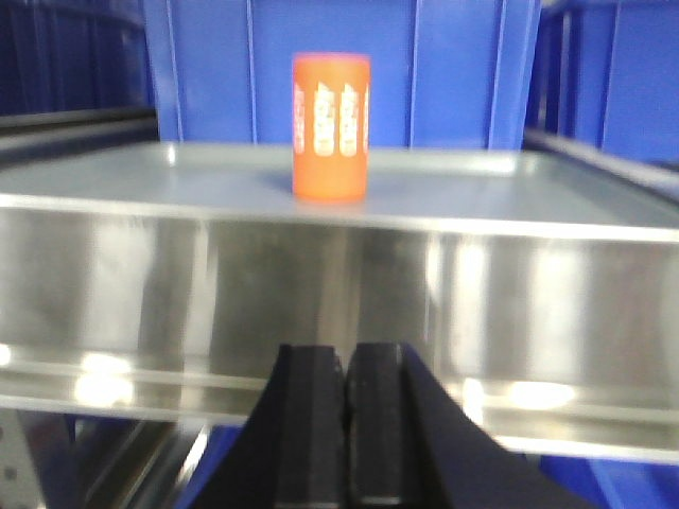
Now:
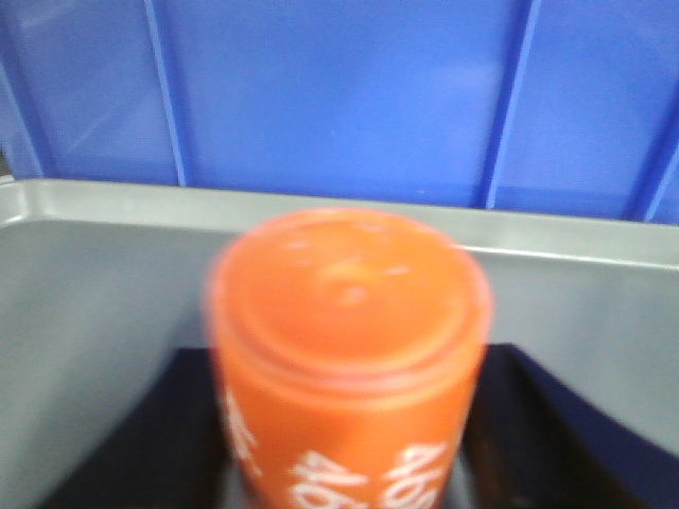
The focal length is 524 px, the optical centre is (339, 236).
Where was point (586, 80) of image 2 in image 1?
[445, 76]
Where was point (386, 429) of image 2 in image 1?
[335, 69]
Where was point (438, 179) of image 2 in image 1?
[384, 133]
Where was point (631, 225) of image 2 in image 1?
[482, 147]
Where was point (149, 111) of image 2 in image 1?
[240, 102]
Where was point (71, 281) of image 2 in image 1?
[203, 168]
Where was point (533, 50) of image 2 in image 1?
[418, 63]
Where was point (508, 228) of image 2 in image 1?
[421, 153]
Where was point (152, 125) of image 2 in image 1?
[241, 109]
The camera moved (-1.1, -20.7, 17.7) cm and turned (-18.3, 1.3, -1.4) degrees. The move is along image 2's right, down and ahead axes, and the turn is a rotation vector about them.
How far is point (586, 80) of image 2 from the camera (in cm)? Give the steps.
In image 1: (445, 76)
Lens distortion: small
Without the rotation = (445, 76) rotated by (18.3, -1.3, 1.4) degrees = (456, -130)
Disparity in y = -130 - 80 = -210 px
Pixels from centre = -130 - 236 = -366 px
Depth = (focal length × move down - pixels from centre × move ahead) / disparity = (524 × (-20.7) - (-366) × 17.7) / (-210) = (-10846.8 - (-6478.2)) / (-210) = -4368.6 / (-210) = 20.8 cm
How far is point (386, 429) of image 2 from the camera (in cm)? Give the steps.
In image 1: (335, 69)
Lens distortion: small
Without the rotation = (335, 69) rotated by (18.3, -1.3, 1.4) degrees = (328, -145)
Disparity in y = -145 - 429 = -574 px
Pixels from centre = -145 - 236 = -381 px
Depth = (focal length × move down - pixels from centre × move ahead) / disparity = (524 × (-20.7) - (-381) × 17.7) / (-574) = (-10846.8 - (-6743.7)) / (-574) = -4103.1 / (-574) = 7.1 cm
